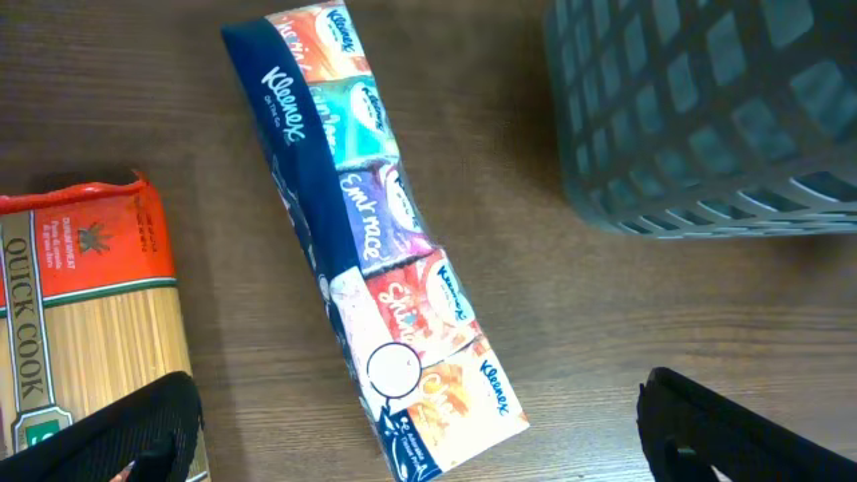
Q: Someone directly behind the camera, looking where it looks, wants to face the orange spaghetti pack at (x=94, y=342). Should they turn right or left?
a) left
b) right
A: a)
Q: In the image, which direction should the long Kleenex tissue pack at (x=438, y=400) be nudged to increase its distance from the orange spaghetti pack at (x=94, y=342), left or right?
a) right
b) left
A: a)
